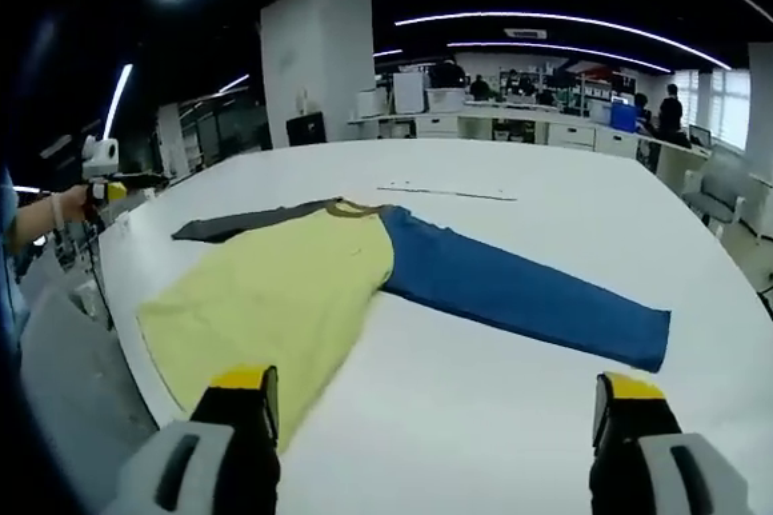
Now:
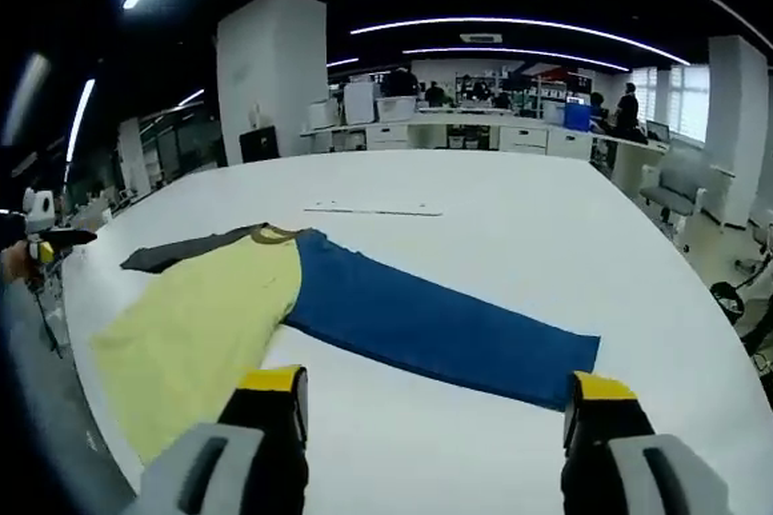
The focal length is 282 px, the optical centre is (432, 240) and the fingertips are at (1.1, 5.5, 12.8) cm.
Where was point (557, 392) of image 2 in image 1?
[643, 355]
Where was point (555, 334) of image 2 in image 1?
[634, 307]
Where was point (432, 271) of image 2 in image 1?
[522, 248]
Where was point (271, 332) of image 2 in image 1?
[368, 298]
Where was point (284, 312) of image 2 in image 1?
[382, 280]
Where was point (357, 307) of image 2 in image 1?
[458, 276]
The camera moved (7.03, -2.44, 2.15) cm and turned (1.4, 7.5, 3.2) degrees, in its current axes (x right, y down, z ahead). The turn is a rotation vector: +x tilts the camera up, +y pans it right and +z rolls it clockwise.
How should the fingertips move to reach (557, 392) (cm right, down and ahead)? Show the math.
In image 1: (643, 355)
Lens distortion: noticeable, but triangulation still works here
With the camera's turn undone = (643, 355) rotated by (-1.4, -7.5, -3.2) degrees = (597, 343)
Shift in y = 343 − 392 = -49 px
Pixels from centre = 343 − 240 = 103 px
Depth = (focal length × move down − pixels from centre × move ahead) ÷ shift = (282 × (-2.44) − 103 × 2.15) ÷ (-49) = (-688.08 − 221.45) ÷ (-49) = -909.53 ÷ (-49) = 18.6 cm
Right of the camera ≈ 10.1 cm
Down from the camera ≈ 12.2 cm
Offset = (right, down, depth) − fingertips = (10.1, 12.2, 18.6) − (1.1, 5.5, 12.8) = (9.0, 6.7, 5.8) cm
Between the fingers? no
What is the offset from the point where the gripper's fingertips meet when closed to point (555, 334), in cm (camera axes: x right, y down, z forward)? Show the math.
In image 1: (634, 307)
Lens distortion: noticeable, but triangulation still works here
With the camera's turn undone = (634, 307) rotated by (-1.4, -7.5, -3.2) degrees = (587, 299)
Shift in y = 299 − 334 = -35 px
Pixels from centre = 299 − 240 = 59 px
Depth = (focal length × move down − pixels from centre × move ahead) ÷ shift = (282 × (-2.44) − 59 × 2.15) ÷ (-35) = (-688.08 − 126.85) ÷ (-35) = -814.93 ÷ (-35) = 23.3 cm
Right of the camera ≈ 11.4 cm
Down from the camera ≈ 8.6 cm
Offset = (right, down, depth) − fingertips = (11.4, 8.6, 23.3) − (1.1, 5.5, 12.8) = (10.3, 3.1, 10.5) cm
Between the fingers? no
